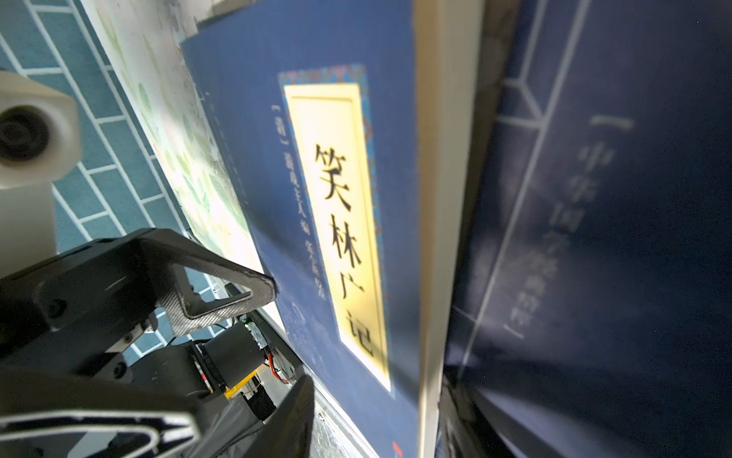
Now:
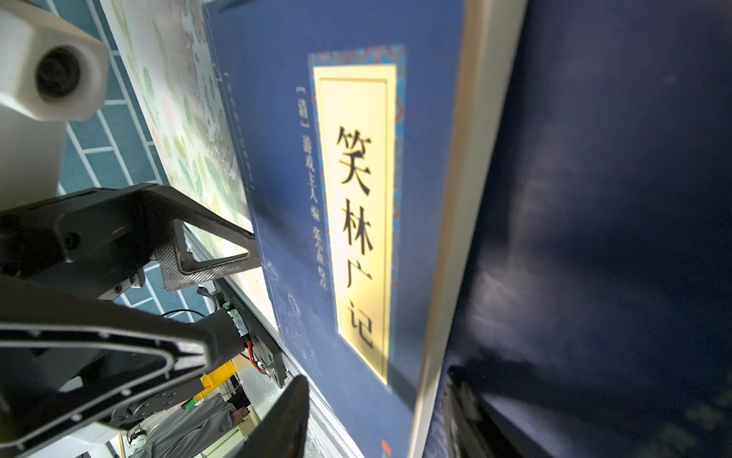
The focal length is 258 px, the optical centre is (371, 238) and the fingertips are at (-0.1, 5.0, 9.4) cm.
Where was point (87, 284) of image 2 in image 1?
[90, 340]
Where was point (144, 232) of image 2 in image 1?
[146, 278]
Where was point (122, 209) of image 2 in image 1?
[118, 261]
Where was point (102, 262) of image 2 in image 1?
[106, 314]
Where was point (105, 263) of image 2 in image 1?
[109, 315]
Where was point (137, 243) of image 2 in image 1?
[142, 290]
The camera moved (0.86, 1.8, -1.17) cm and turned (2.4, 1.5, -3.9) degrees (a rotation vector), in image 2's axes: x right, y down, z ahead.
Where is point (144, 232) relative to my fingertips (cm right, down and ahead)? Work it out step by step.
In image 1: (146, 278)
Lens distortion: small, but non-square pixels can throw off triangulation
Depth ~ 14.7 cm
Right of the camera = (x - centre x) * depth / focal length = (144 - 371) * 14.7 / 258 = -12.9 cm
Down from the camera = (y - centre y) * depth / focal length = (232 - 238) * 14.7 / 258 = -0.3 cm
From the fingertips = (right, down, depth) - fingertips = (-12.9, -0.3, 14.7) - (-0.1, 5.0, 9.4) = (-12.8, -5.3, 5.3) cm
Is that point where the fingertips would close? no
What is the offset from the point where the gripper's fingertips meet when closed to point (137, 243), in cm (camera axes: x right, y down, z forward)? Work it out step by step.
In image 1: (142, 290)
Lens distortion: small, but non-square pixels can throw off triangulation
Depth ~ 14.4 cm
Right of the camera = (x - centre x) * depth / focal length = (137 - 371) * 14.4 / 258 = -13.1 cm
Down from the camera = (y - centre y) * depth / focal length = (243 - 238) * 14.4 / 258 = 0.3 cm
From the fingertips = (right, down, depth) - fingertips = (-13.1, 0.3, 14.4) - (-0.1, 5.0, 9.4) = (-13.0, -4.7, 5.0) cm
Is that point where the fingertips would close? no
